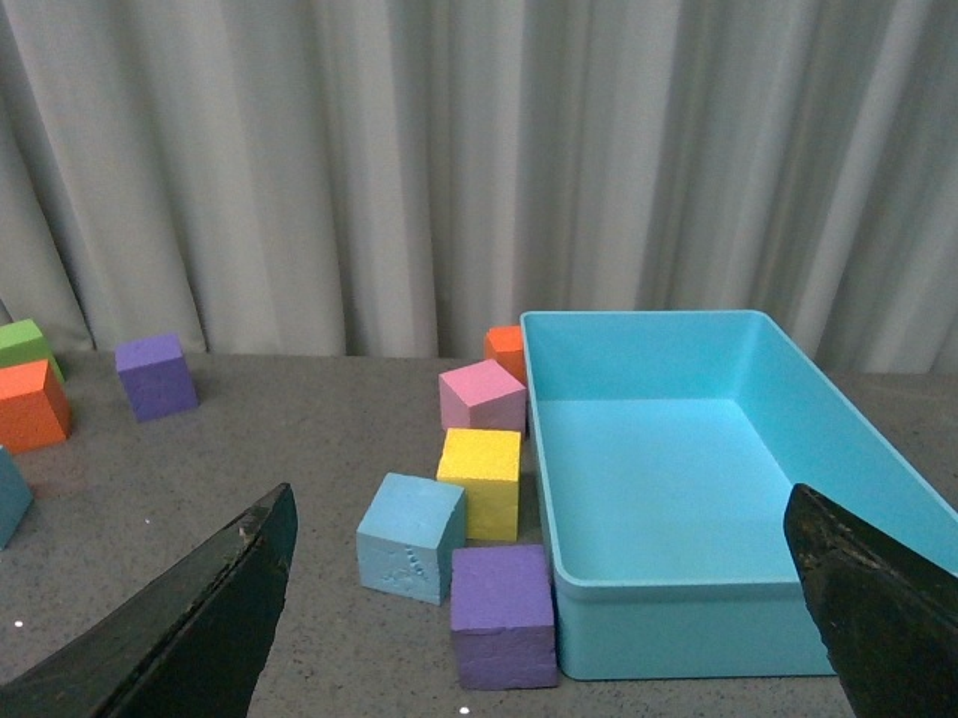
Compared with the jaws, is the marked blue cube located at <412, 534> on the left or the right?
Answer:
left
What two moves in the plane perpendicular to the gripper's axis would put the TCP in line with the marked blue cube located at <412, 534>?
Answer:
5.3 centimetres left / 22.4 centimetres down.
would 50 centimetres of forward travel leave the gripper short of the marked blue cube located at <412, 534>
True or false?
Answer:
False.
